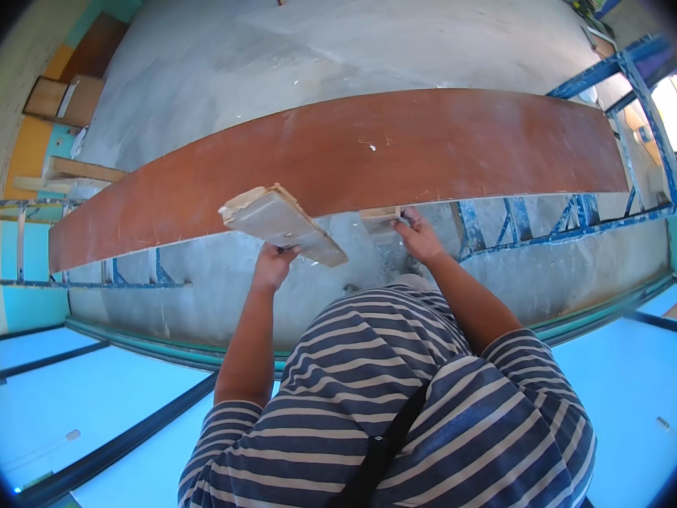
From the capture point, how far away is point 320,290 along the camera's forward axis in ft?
4.44

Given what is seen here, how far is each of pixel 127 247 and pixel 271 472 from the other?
722 mm

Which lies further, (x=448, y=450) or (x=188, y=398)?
(x=188, y=398)

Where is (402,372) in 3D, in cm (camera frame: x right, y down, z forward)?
(7.1, 13.0, 25.9)

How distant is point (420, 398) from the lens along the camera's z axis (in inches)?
8.66

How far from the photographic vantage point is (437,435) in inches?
6.14

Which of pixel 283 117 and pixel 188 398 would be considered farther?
pixel 188 398

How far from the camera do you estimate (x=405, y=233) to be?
0.48m

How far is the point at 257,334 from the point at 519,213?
860mm

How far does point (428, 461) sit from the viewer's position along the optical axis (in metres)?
0.14

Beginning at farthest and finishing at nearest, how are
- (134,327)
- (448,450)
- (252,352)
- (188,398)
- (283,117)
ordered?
(134,327) → (188,398) → (283,117) → (252,352) → (448,450)

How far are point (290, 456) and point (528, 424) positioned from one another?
8.32 inches

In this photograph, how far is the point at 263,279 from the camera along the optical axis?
46.6 centimetres

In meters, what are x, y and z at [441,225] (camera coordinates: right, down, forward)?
(0.544, -0.150, 1.298)

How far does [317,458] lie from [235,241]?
1.40 metres

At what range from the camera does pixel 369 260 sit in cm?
133.8

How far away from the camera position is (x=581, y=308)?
120.2 cm

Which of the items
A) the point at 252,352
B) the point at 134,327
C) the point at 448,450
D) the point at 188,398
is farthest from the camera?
the point at 134,327

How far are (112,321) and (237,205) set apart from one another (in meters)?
2.34

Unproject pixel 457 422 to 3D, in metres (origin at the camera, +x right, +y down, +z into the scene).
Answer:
(0.097, 0.137, 0.162)

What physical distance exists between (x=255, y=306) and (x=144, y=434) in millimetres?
853

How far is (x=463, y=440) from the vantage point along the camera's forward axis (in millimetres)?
152
